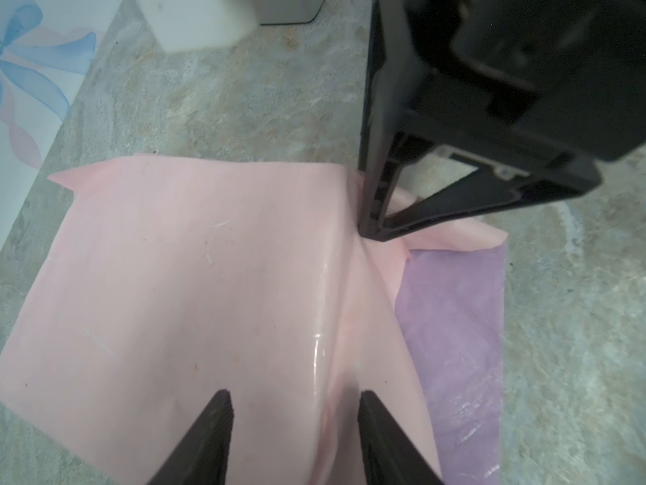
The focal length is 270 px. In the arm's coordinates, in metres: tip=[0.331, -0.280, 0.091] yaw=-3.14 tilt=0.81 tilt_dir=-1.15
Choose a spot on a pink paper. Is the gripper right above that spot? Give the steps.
Pink paper: at (213, 280)
Where the gripper would land: (301, 401)
Gap right in the picture: about -0.047 m
Gap up in the picture: about 0.045 m
Picture right, in the arm's axes = (cos(yaw), sin(yaw)) = (cos(-3.14), sin(-3.14)) = (-1.000, -0.002)
Picture up, in the arm's axes = (-sin(yaw), cos(yaw)) = (0.002, -1.000)
Move = gap right * picture right + gap up * picture up = -0.047 * (-1.000, -0.002) + 0.045 * (0.002, -1.000) = (0.047, -0.045) m
New position = tip + move = (0.331, -0.280) + (0.047, -0.045) = (0.378, -0.325) m
Length of the move = sqrt(0.047^2 + (-0.045)^2) = 0.065 m
Lined up (within 0.02 m)? 0.065 >= 0.02, so no
